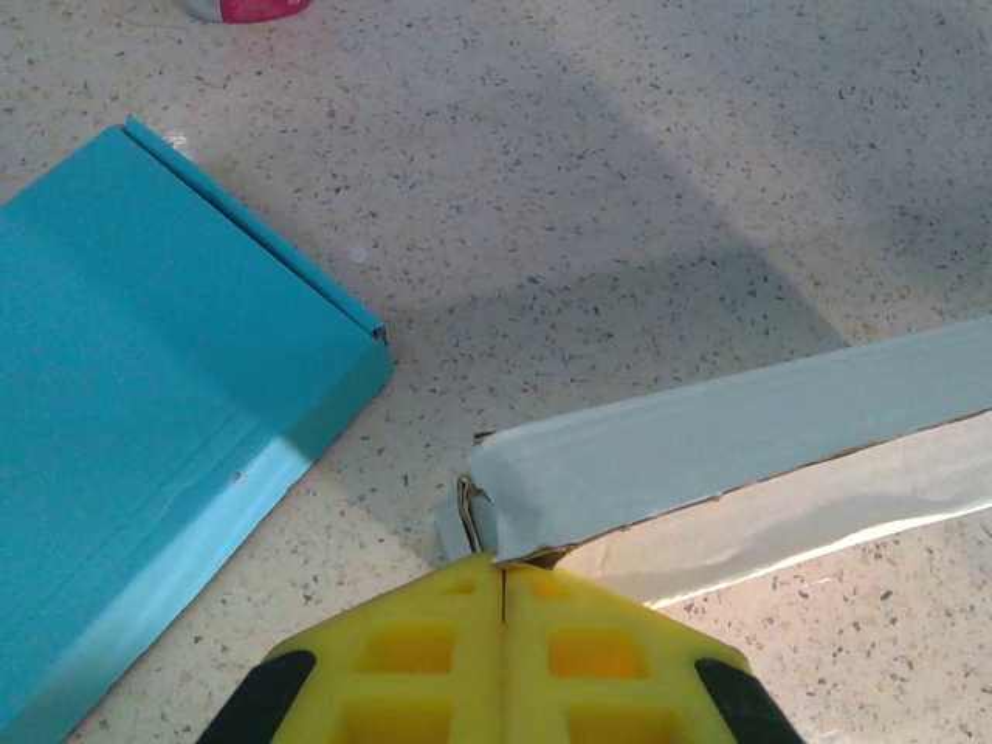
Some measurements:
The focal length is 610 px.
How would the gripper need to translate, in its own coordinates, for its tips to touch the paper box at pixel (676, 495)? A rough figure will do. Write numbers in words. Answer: Right one inch / up zero inches / forward one inch
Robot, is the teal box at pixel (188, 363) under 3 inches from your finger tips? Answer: No
